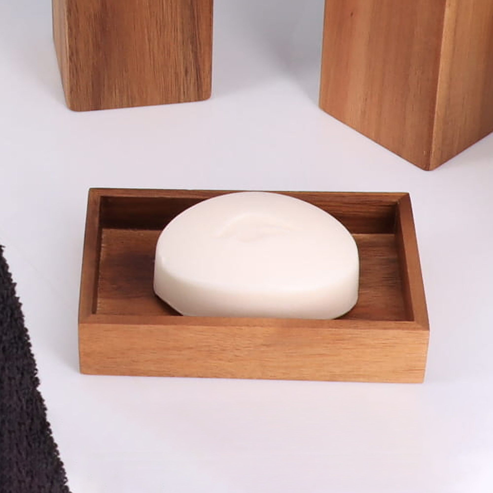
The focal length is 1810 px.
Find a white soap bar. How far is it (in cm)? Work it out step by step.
Location: (257, 259)
Opposite edges: (156, 255), (358, 264)
Apparent size = sqrt((358 - 156)^2 + (264 - 255)^2) = 202 px
Physical size: about 8.1 cm
Distance from the camera = focal length * physical size / apparent size = 1810 * 8.1 / 202 = 72.6 cm
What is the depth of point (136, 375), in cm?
72.8
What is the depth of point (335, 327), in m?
0.707
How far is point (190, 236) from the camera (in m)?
0.737
